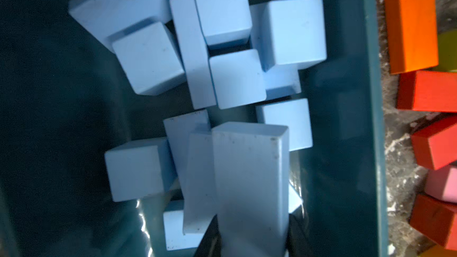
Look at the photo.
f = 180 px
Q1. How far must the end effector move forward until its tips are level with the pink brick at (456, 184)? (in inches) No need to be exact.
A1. Approximately 2 in

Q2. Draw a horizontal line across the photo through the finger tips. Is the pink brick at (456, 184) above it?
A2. Yes

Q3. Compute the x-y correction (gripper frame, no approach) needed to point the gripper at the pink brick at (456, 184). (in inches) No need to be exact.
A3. Right 7 in, down 1 in

